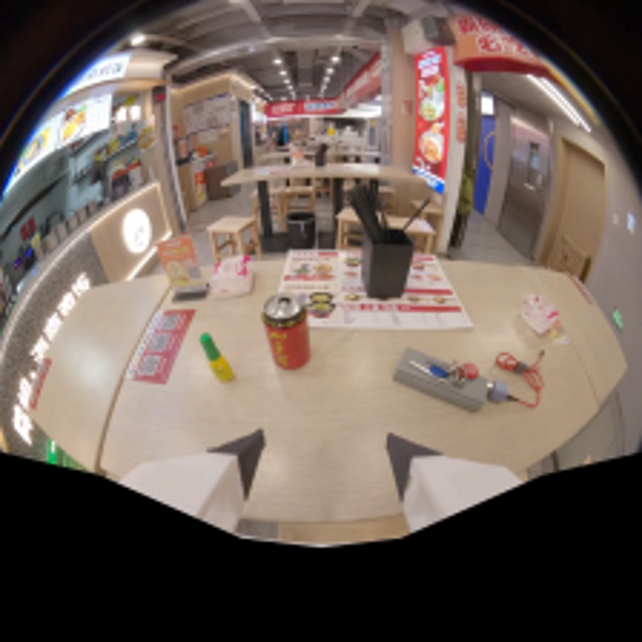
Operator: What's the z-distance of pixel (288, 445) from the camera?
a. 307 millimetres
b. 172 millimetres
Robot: a
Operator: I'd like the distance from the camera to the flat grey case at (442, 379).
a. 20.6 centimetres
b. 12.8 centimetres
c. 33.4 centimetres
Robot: c
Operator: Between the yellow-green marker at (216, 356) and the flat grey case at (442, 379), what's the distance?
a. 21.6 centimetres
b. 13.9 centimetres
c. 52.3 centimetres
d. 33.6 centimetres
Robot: d
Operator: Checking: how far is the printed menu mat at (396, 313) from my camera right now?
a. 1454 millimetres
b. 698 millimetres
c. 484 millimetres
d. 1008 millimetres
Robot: c
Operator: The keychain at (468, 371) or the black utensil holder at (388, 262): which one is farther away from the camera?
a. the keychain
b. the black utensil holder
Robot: b
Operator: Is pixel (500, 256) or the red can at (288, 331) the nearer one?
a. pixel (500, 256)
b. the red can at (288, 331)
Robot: b
